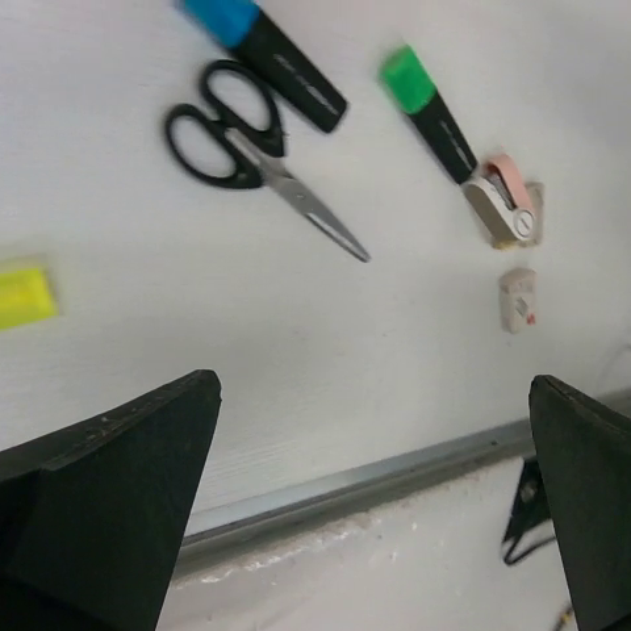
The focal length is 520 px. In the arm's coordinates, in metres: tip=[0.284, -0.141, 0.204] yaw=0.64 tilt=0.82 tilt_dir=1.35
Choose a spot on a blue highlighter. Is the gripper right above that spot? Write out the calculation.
Blue highlighter: at (239, 25)
Spot straight below the gripper: (170, 254)
Offset right in the image ≈ 0.045 m
Offset up in the image ≈ 0.114 m
Image right, in the arm's axes = (cos(yaw), sin(yaw)) = (cos(0.64), sin(0.64)) = (0.802, 0.597)
Image up, in the arm's axes = (-sin(yaw), cos(yaw)) = (-0.597, 0.802)
Move = offset right · image right + offset up · image up = 0.045 · (0.802, 0.597) + 0.114 · (-0.597, 0.802) = (-0.032, 0.118) m
Target = tip + move = (0.284, -0.141) + (-0.032, 0.118) = (0.252, -0.023) m
Length of the move = √((-0.032)² + 0.118²) = 0.122 m
Lined up (within 0.02 m)? 0.122 ≥ 0.02, so no
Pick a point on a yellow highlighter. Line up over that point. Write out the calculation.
Yellow highlighter: at (15, 296)
Spot straight below the gripper: (170, 254)
Offset right in the image ≈ -0.074 m
Offset up in the image ≈ -0.006 m
Image right, in the arm's axes = (cos(yaw), sin(yaw)) = (cos(0.64), sin(0.64)) = (0.802, 0.597)
Image up, in the arm's axes = (-sin(yaw), cos(yaw)) = (-0.597, 0.802)
Move = offset right · image right + offset up · image up = -0.074 · (0.802, 0.597) + (-0.006) · (-0.597, 0.802) = (-0.056, -0.049) m
Target = tip + move = (0.284, -0.141) + (-0.056, -0.049) = (0.228, -0.190) m
Length of the move = √((-0.056)² + (-0.049)²) = 0.074 m
Already lined up (within 0.02 m)? 0.074 ≥ 0.02, so no
